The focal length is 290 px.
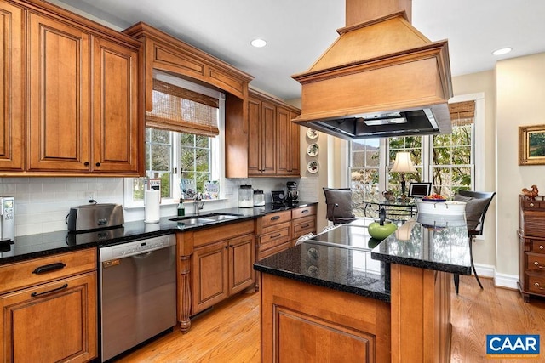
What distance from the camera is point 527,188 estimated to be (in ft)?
10.9

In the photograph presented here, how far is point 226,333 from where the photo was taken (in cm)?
250

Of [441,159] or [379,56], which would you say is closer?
[379,56]

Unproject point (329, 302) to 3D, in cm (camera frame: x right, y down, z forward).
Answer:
(24, 51, 122)

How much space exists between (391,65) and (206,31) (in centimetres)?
202

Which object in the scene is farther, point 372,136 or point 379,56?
point 372,136

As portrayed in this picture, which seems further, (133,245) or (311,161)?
(311,161)

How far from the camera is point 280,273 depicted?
131 centimetres

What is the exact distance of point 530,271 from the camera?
120 inches

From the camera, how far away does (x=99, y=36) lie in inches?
86.0

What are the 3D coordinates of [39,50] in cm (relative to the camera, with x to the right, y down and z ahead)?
(-150, -85, 188)

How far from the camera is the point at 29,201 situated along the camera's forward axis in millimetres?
2119

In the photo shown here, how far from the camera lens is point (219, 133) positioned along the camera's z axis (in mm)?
3725

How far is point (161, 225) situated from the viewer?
2.54m

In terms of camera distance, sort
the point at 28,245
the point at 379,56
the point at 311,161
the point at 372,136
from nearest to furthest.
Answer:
the point at 379,56 < the point at 28,245 < the point at 372,136 < the point at 311,161

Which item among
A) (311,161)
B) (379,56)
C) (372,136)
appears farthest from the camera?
(311,161)

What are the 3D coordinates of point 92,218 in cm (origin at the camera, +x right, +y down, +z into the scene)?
(-140, 29, 225)

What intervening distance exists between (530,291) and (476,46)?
8.68ft

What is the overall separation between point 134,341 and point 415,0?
3395mm

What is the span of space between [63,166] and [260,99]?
2.64 meters

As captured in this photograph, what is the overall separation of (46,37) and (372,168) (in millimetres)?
4174

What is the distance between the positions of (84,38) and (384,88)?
6.92 ft

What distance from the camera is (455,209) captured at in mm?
1888
